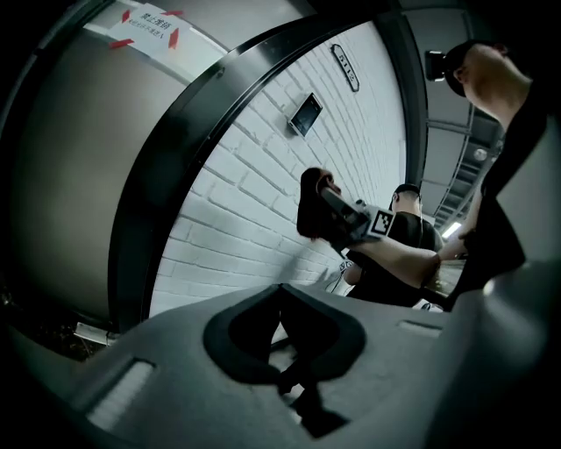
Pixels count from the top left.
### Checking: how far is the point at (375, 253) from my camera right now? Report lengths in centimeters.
29.4 cm

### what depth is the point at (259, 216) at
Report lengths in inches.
16.0 in

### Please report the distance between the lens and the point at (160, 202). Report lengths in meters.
0.209 m

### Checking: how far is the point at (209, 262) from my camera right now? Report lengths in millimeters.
358 mm

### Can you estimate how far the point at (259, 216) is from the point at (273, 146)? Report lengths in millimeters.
213 mm

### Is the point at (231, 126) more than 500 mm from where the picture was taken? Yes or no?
no

